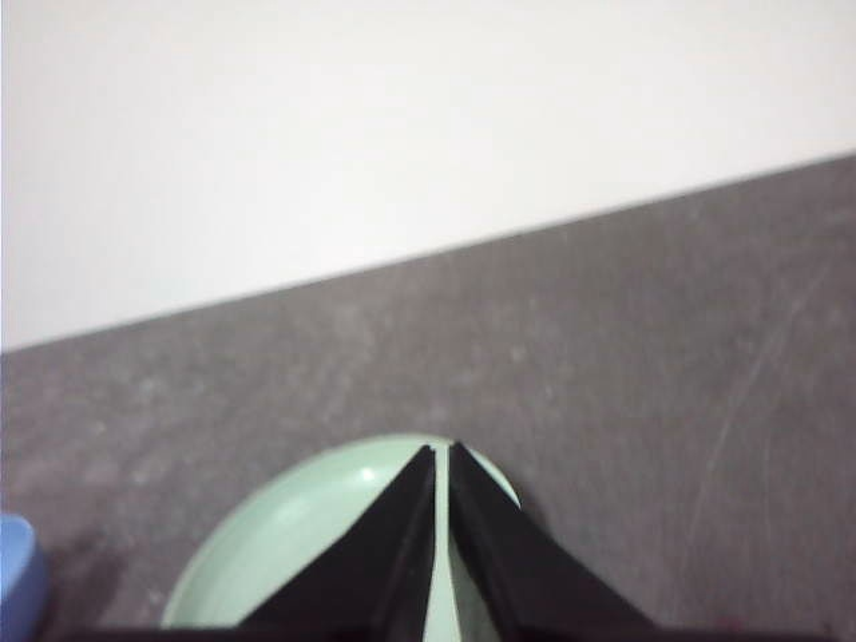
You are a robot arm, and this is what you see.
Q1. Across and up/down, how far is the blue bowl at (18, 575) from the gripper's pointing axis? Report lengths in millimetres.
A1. The gripper should go 239mm to the left and 186mm down.

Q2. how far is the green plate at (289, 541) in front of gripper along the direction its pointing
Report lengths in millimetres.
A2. Approx. 199mm.

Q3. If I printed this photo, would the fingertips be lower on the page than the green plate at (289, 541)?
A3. No.

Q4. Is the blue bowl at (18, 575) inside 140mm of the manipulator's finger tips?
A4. No

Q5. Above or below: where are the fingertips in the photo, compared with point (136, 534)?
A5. The fingertips appear above point (136, 534) in the photo.

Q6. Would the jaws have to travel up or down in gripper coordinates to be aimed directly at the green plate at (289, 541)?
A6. Go down.

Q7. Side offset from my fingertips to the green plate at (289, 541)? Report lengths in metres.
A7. That's 0.094m to the left.

